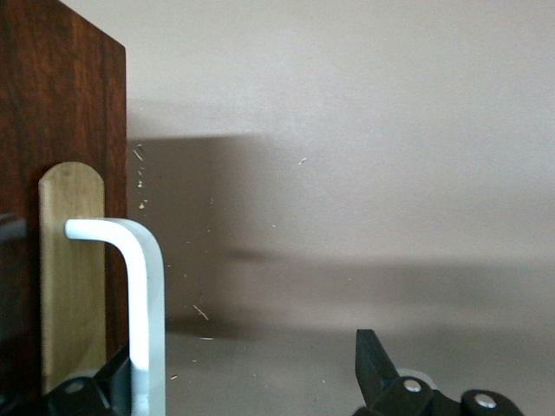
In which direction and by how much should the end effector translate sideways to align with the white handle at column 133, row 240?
1.6 in left
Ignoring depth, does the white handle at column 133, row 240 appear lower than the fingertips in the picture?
no
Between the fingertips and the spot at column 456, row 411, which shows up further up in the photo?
the fingertips
